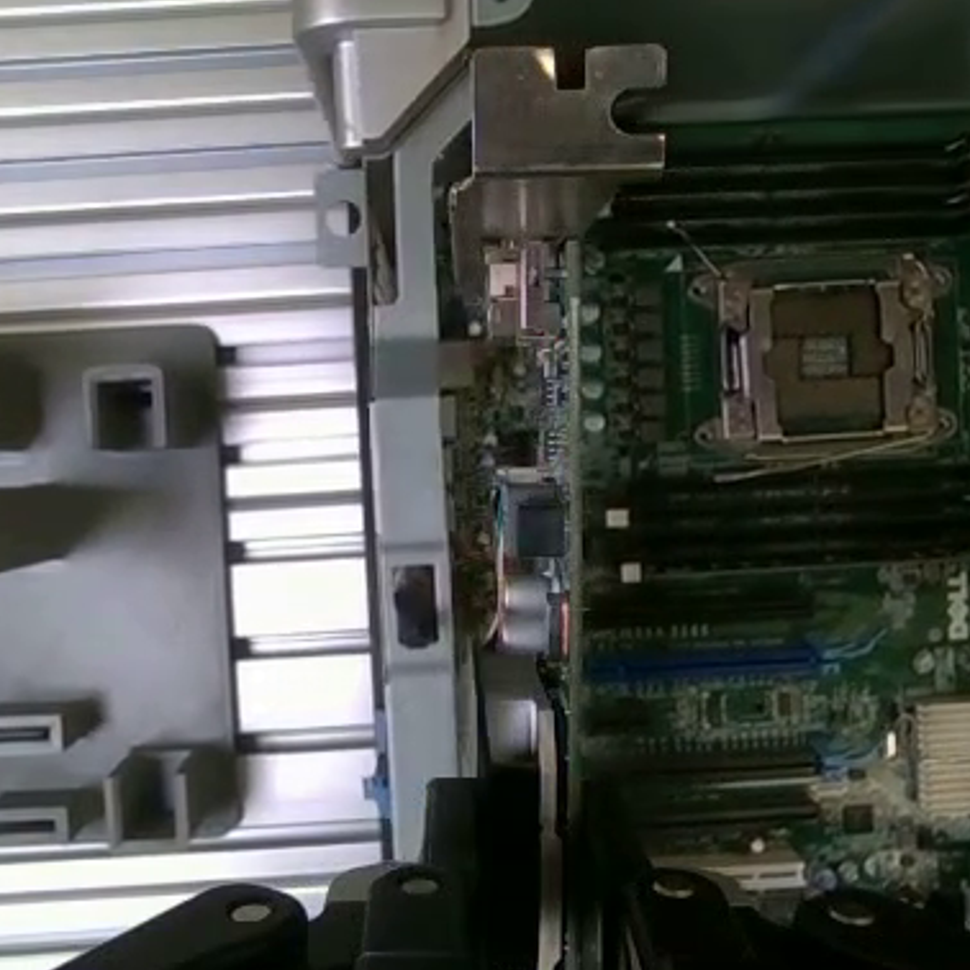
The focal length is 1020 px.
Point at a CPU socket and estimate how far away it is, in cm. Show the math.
Location: (825, 337)
Endpoints: (721, 355), (931, 351)
Size in the image = sqrt((931 - 721)**2 + (355 - 351)**2) = 210 px
Actual size ~ 8.1 cm
Distance = focal length * actual size / size in the image = 1020 * 8.1 / 210 = 39.3 cm
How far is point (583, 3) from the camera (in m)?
0.26
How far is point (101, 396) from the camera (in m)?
0.37
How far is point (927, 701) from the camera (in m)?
0.39
